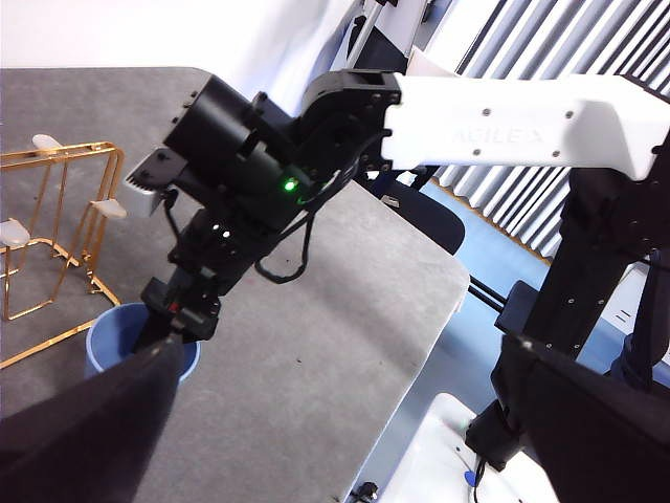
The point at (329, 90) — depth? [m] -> 0.307 m
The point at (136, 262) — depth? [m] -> 0.575 m
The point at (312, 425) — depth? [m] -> 0.514 m
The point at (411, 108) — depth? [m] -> 0.320 m
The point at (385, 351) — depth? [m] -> 0.662 m
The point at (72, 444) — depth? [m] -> 0.086 m
